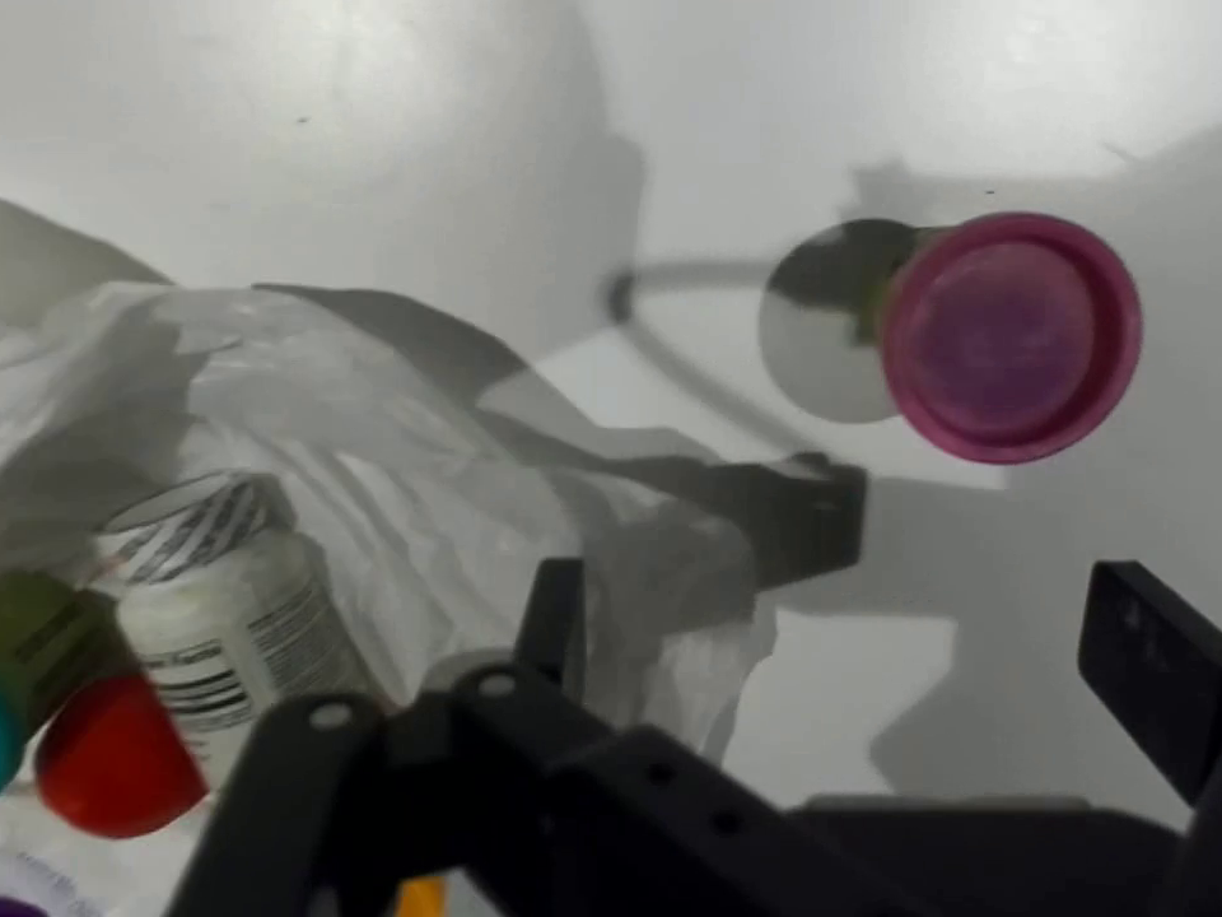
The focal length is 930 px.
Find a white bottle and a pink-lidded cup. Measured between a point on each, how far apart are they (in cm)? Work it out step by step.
White bottle: at (231, 622), depth ≈ 22.5 cm
Pink-lidded cup: at (1011, 322), depth ≈ 18.7 cm
Gap in the image plane ≈ 18.6 cm
Depth gap = 22.5 − 18.7 = 3.8 cm
Distance = √(gap in the image plane² + depth gap²) = √(18.6² + 3.8²) = 19.0 cm
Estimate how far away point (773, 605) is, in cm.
27.1
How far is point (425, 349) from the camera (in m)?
0.246
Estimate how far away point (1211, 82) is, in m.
0.218
